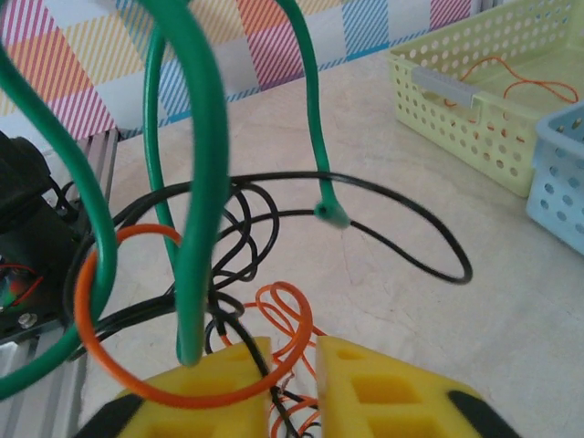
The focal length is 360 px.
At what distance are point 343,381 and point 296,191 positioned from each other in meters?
0.321

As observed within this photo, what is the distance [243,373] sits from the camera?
0.071 meters

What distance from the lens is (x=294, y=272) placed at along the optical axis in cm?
30.2

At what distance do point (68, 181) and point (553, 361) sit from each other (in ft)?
1.865

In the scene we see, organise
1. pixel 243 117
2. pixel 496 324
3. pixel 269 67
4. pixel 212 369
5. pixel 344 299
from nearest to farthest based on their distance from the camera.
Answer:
pixel 212 369 < pixel 496 324 < pixel 344 299 < pixel 243 117 < pixel 269 67

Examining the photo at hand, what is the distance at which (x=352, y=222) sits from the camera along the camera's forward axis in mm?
304

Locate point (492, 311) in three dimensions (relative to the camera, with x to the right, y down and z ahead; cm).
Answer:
(13.7, 6.1, 23.9)

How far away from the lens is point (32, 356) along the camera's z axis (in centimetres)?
29.9

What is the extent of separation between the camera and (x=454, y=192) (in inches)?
12.86

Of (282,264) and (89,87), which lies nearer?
(282,264)

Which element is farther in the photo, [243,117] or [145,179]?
[243,117]

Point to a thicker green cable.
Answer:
(195, 182)

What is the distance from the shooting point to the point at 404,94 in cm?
39.1

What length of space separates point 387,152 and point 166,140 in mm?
333

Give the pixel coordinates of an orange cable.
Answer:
(82, 305)

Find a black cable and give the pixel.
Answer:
[466, 268]

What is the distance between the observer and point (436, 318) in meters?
0.244

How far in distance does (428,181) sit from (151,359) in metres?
0.290

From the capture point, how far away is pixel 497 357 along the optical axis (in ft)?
0.714

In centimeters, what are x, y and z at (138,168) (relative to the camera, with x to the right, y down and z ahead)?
(-20.8, -7.2, 49.7)
